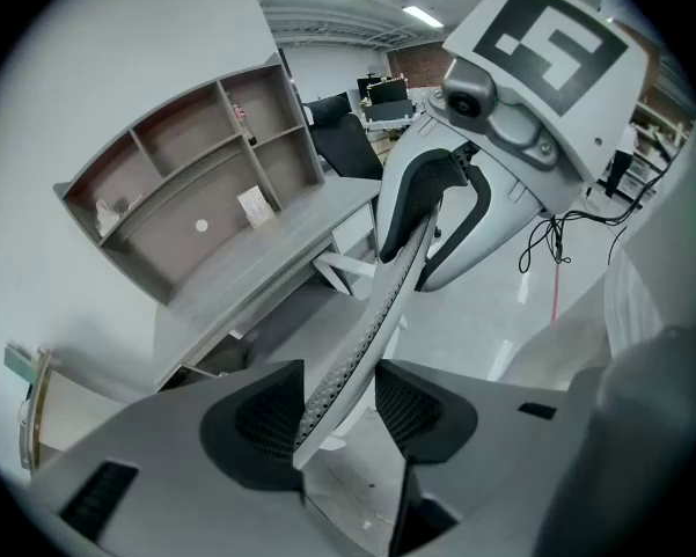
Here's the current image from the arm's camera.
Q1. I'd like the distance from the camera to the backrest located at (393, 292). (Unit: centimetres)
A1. ~10.1 cm

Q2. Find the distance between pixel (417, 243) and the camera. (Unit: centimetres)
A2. ~11.9 cm

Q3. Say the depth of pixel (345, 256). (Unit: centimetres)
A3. ~71.2 cm

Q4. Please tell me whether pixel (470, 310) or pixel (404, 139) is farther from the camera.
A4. Pixel (470, 310)

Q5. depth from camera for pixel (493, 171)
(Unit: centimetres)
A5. ~6.6 cm

